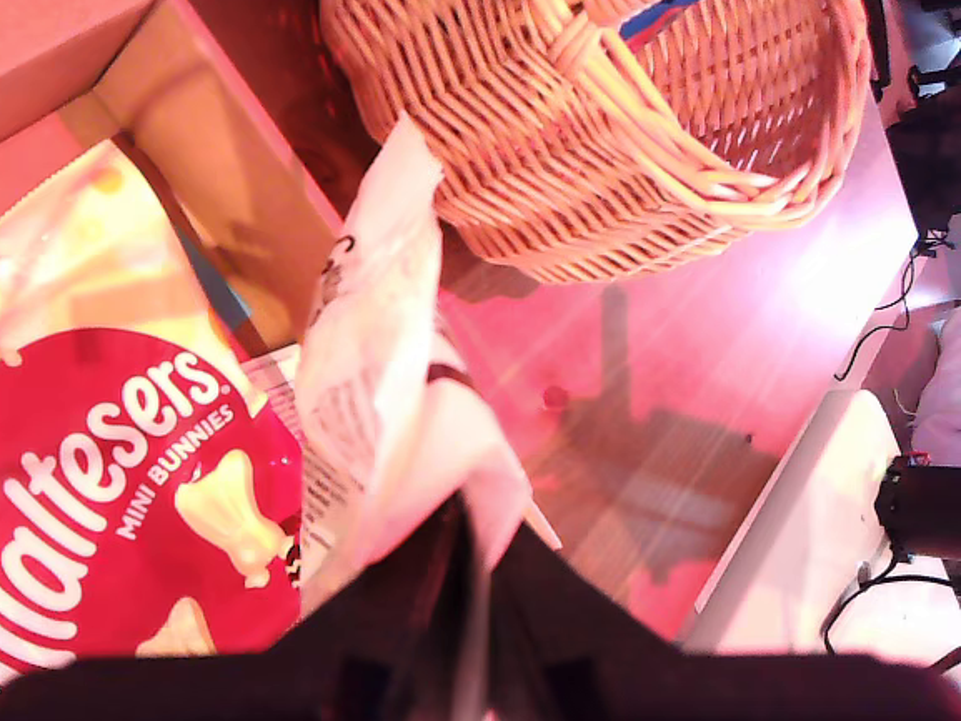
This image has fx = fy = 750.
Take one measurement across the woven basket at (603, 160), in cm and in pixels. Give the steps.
True size ~ 18.2 cm
Opposite edges: (360, 109), (861, 109)
Size in pixels = 861 - 360 = 501 px
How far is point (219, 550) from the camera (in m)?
0.22
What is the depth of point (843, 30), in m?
0.28
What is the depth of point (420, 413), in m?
0.10
